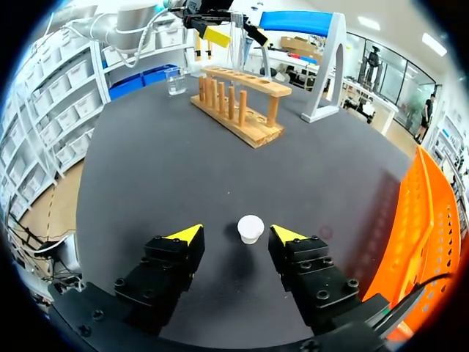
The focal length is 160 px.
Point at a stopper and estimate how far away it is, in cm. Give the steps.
Location: (250, 228)
Endpoints: (240, 238), (260, 219)
Apparent size = sqrt((260 - 240)^2 + (238 - 219)^2) = 28 px
Actual size ≈ 2.3 cm
Depth = focal length * actual size / apparent size = 160 * 2.3 / 28 = 13.1 cm
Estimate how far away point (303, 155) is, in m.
0.220
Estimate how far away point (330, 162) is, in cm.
21.1
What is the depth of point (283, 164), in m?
0.207
